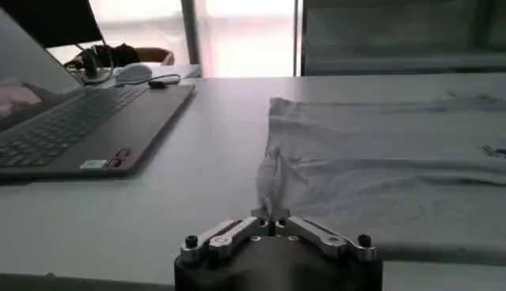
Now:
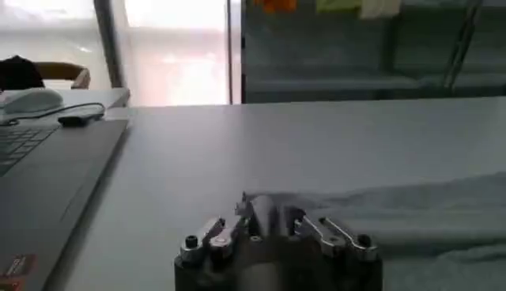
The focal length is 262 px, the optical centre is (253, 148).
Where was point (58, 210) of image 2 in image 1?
[144, 132]
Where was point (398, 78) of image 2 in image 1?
[488, 54]
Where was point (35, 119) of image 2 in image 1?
[134, 85]
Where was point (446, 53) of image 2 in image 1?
out of view
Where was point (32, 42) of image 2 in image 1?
[134, 31]
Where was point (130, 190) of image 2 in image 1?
[190, 127]
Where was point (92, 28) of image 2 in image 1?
[177, 18]
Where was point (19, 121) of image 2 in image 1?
[125, 85]
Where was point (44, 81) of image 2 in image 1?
[142, 62]
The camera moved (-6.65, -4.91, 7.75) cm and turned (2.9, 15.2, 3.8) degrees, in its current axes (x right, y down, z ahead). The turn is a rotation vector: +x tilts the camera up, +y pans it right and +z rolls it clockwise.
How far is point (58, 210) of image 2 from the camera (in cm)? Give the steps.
In image 1: (144, 132)
Lens distortion: small
Without the rotation = (144, 132) rotated by (-2.9, -15.2, -3.8) degrees = (50, 155)
Parallax in y = 155 - 210 = -55 px
Pixels from centre = 155 - 148 = 7 px
Depth = (focal length * move down - pixels from centre * move ahead) / parallax = (262 * (-4.91) - 7 * 7.75) / (-55) = (-1286.42 - 54.25) / (-55) = -1340.67 / (-55) = 24.4 cm
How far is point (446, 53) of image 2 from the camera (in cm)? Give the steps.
In image 1: out of view, so can't triangulate
Depth by eye: about 159.5 cm
